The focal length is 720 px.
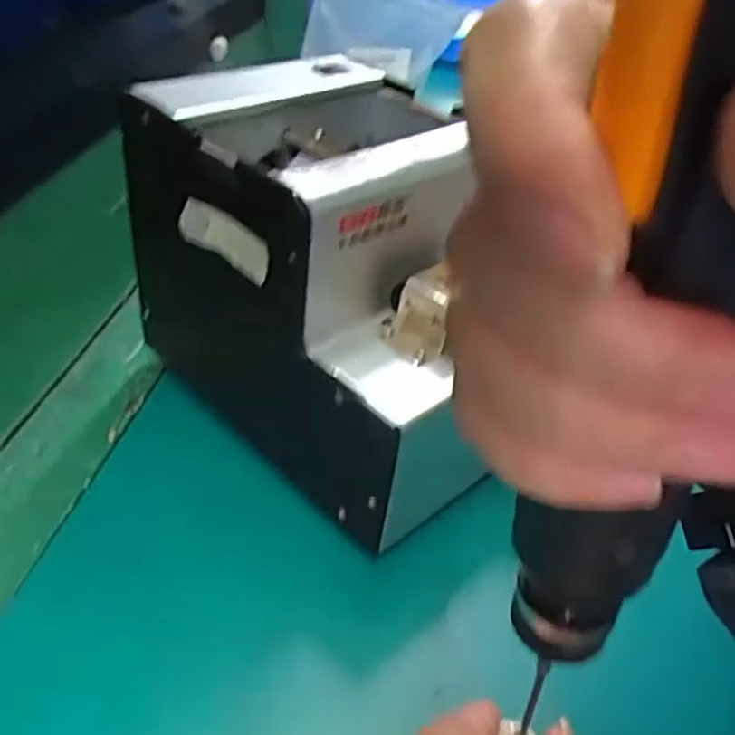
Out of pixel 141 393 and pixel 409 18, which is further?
pixel 409 18

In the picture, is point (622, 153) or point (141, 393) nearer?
point (622, 153)

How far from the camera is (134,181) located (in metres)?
0.336

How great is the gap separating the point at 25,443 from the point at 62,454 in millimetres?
20

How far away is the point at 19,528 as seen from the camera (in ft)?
1.003

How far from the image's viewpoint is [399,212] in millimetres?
282

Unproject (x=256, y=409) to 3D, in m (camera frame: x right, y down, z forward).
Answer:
(-0.051, 0.019, 0.328)

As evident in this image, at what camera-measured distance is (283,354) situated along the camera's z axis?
0.289 m

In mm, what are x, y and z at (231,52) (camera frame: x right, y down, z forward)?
(-172, -397, 906)

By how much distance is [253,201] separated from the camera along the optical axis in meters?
0.270

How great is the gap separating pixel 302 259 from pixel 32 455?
176 mm

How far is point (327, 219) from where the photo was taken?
26.0 centimetres

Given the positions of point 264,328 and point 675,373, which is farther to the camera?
point 264,328

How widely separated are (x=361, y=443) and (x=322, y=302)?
2.23 inches

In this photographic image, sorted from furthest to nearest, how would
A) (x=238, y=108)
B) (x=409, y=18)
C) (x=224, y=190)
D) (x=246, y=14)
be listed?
(x=246, y=14) → (x=409, y=18) → (x=238, y=108) → (x=224, y=190)

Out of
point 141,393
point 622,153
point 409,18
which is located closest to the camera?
point 622,153

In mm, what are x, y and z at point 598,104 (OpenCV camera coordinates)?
(29, -33, 91)

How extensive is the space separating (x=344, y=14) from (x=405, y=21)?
5.3 cm

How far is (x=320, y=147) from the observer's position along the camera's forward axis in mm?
329

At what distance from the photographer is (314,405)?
290mm

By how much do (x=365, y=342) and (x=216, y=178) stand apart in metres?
0.087

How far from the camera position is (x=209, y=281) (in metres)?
0.309

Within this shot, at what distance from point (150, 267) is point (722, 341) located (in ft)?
0.988
